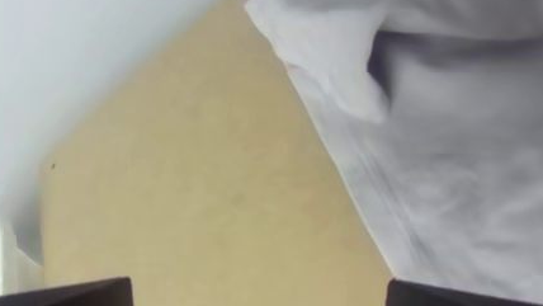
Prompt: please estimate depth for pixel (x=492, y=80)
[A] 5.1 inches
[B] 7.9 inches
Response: B

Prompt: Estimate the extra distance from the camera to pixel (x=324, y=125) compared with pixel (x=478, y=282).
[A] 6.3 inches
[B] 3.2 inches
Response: B

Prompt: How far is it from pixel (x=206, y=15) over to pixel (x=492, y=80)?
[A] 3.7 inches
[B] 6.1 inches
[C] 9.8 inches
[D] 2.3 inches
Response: C

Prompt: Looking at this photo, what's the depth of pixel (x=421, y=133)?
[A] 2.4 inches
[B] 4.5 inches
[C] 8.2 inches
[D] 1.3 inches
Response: C

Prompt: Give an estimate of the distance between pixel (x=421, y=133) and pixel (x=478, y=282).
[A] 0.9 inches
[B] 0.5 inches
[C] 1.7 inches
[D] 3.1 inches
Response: D

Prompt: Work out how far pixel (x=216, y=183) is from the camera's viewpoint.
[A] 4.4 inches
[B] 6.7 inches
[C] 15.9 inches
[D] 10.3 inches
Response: D

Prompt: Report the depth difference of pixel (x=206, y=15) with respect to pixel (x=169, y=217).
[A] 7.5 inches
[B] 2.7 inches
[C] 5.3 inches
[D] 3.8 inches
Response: D

